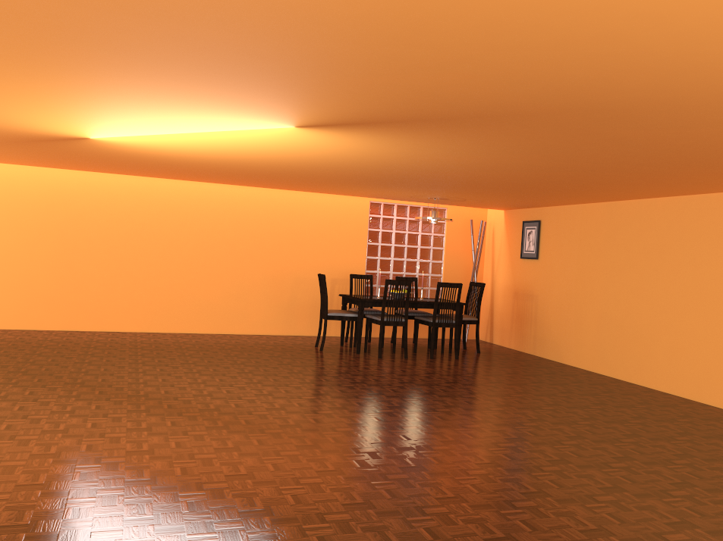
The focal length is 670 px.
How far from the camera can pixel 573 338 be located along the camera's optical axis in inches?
279

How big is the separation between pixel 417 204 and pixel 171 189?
3041mm

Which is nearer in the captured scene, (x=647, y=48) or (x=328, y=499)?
(x=647, y=48)

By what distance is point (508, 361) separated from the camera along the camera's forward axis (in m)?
7.11

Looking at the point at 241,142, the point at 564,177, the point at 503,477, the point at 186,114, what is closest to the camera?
the point at 503,477

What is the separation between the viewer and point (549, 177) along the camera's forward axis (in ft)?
16.9

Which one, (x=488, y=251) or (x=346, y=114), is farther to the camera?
(x=488, y=251)

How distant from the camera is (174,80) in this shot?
285 centimetres

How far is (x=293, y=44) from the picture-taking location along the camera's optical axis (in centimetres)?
224

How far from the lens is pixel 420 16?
190 cm

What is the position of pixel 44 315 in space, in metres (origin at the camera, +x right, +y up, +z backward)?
(-3.42, -0.49, -7.28)

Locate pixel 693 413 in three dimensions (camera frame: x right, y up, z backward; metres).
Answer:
(2.49, -1.07, -5.04)

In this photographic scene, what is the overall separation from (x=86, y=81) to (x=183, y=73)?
1.82 ft

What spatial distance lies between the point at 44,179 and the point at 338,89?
218 inches

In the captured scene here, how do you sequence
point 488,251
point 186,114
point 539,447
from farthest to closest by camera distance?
1. point 488,251
2. point 539,447
3. point 186,114

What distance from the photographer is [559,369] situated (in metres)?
6.81

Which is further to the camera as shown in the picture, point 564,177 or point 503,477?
point 564,177

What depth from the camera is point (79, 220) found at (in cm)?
735

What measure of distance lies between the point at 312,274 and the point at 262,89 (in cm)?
540

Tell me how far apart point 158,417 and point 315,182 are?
3.31m

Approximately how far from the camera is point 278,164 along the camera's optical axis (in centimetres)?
543

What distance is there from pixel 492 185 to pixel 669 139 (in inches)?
99.1

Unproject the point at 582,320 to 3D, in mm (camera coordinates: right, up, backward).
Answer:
(2291, -515, -6974)
